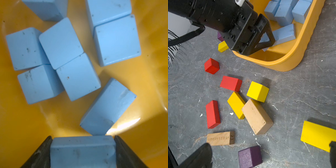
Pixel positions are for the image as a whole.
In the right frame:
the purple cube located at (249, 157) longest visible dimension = 0.040 m
